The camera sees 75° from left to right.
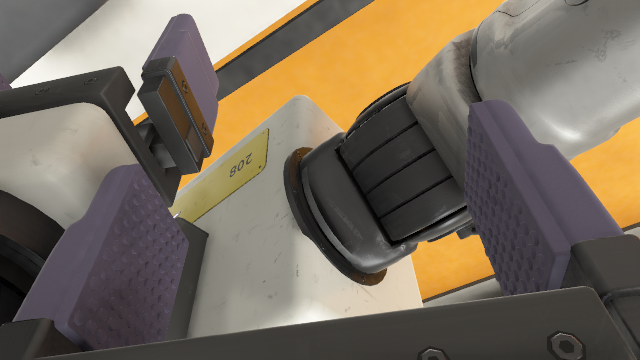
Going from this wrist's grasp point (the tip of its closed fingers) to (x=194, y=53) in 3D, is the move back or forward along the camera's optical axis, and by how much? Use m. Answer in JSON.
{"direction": "forward", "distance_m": 0.051}

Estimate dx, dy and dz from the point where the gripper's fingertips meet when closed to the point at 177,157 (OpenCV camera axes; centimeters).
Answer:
(-5.2, -0.9, 3.0)

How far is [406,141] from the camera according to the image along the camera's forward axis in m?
0.28

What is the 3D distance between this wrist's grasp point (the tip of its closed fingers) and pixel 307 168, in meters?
0.20

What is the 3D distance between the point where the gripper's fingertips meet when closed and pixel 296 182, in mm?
197

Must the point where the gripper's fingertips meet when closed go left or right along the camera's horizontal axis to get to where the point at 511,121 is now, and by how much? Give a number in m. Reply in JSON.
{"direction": "right", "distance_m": 0.050}

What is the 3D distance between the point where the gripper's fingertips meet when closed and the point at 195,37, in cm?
10.5

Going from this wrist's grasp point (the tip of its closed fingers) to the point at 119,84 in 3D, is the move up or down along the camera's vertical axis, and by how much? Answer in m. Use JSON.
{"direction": "up", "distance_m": 0.033}

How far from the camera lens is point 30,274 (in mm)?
117

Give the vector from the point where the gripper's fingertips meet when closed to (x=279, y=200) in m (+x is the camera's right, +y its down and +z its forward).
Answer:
(-0.030, 0.016, 0.214)

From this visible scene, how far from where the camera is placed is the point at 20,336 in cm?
8.2

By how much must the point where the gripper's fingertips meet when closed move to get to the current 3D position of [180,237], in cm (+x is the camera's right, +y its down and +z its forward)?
(-4.4, 1.9, 0.9)

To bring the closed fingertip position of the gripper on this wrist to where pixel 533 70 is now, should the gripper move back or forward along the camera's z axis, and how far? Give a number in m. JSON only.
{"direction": "forward", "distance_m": 0.057}

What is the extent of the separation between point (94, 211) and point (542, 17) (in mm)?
192

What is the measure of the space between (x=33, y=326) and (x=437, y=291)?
112.36 inches

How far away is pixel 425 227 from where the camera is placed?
0.995 feet

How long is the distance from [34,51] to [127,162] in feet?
1.66

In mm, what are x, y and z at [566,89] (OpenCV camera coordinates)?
(107, -39, 183)

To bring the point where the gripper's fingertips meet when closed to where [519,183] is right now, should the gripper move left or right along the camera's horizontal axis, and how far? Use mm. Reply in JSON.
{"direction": "right", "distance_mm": 45}

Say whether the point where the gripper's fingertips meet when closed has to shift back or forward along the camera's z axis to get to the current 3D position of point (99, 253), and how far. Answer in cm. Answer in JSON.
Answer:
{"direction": "back", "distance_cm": 3.2}
